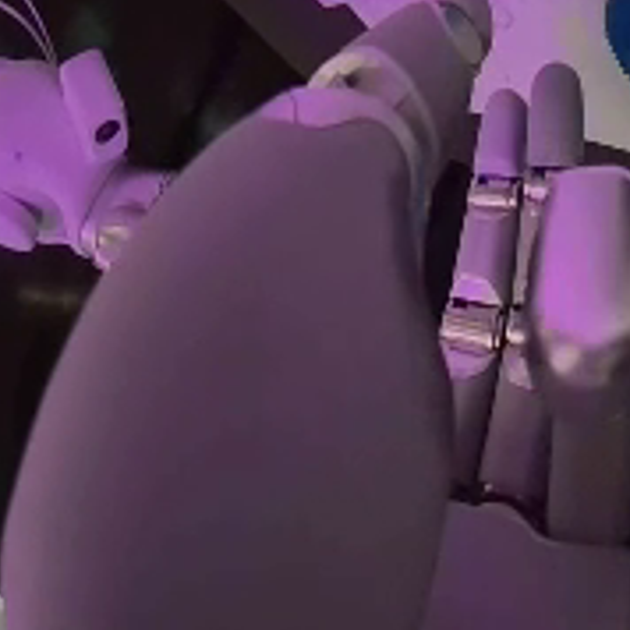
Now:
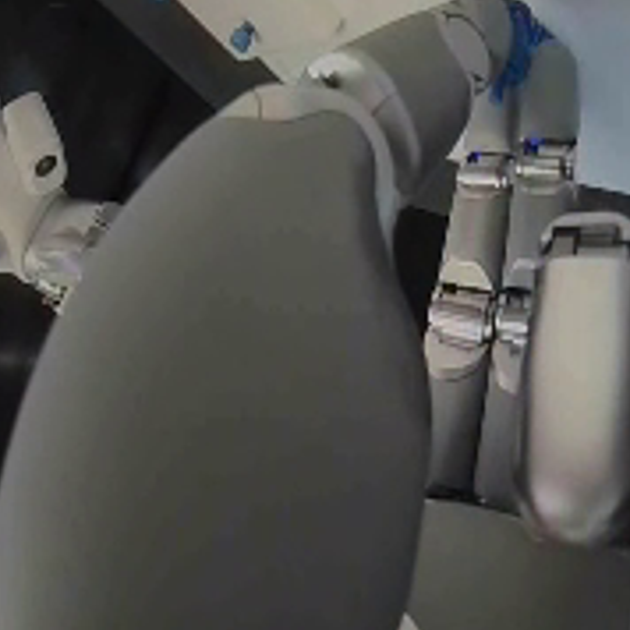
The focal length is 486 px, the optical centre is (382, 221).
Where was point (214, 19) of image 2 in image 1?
out of view
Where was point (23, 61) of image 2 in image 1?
[82, 13]
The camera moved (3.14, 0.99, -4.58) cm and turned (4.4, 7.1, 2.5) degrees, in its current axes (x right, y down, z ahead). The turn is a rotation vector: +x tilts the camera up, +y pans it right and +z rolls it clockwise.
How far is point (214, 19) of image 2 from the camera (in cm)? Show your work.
In image 1: out of view, so can't triangulate
Depth by eye ≈ 32.2 cm
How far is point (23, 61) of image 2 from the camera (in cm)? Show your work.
In image 1: (82, 13)
Lens distortion: too large to triangulate
Depth by eye ≈ 78.4 cm
